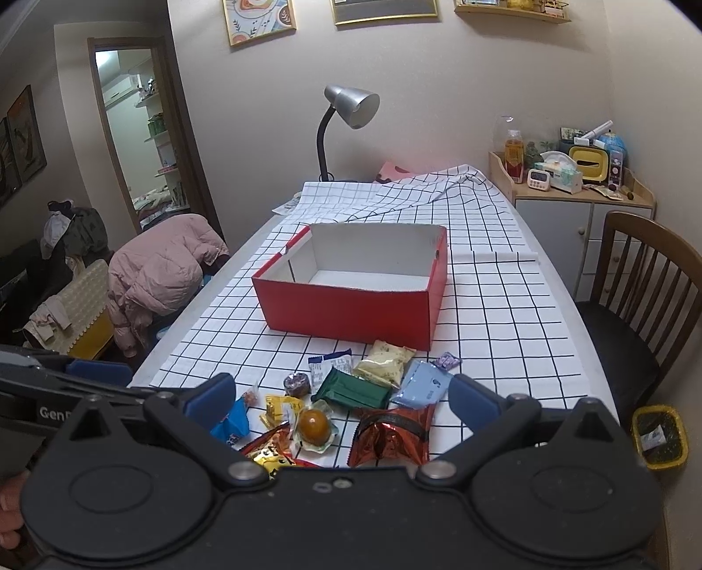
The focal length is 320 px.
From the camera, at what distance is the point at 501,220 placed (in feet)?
2.687

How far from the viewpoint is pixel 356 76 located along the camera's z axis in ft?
3.573

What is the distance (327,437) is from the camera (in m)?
0.357

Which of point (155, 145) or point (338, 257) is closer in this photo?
point (338, 257)

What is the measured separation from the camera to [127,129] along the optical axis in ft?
9.783

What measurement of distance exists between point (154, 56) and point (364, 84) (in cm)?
241.6

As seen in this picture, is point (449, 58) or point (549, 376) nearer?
point (549, 376)

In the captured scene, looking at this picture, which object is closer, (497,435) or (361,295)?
(497,435)

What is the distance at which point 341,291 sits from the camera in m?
0.453

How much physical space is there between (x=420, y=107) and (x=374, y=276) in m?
0.831

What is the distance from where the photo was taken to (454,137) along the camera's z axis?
1.152 metres

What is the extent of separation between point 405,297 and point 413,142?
98.4 centimetres

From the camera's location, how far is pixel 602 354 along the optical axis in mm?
753

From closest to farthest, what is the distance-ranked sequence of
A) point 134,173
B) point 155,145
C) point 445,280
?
point 445,280 < point 155,145 < point 134,173

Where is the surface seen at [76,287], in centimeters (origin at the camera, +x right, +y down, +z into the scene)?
(-161.3, -0.9, 143.9)

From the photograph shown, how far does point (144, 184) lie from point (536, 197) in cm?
427.3

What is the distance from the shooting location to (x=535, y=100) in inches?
38.80

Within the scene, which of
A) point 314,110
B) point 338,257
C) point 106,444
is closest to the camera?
point 106,444

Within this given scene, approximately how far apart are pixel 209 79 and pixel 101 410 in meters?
1.553

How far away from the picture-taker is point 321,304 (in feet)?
1.588

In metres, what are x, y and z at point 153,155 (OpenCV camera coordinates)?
(-2.281, -1.537, 3.119)

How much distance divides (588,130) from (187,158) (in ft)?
9.854

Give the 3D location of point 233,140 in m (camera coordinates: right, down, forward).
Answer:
(-0.522, -0.652, 1.309)
